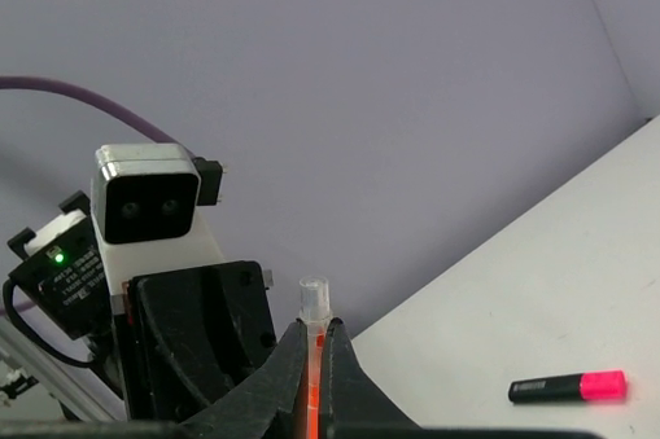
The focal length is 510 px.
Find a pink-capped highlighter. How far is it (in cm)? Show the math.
Location: (593, 385)
Opposite edges: (508, 390), (626, 384)
Size in the image = √((626 − 508)² + (390 − 384)²) = 118 px
True size ≈ 10.6 cm
Depth = focal length × true size ÷ size in the image = 510 × 10.6 ÷ 118 = 45.8 cm
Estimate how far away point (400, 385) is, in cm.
63.6
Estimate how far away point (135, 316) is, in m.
0.227
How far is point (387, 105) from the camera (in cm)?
77.1
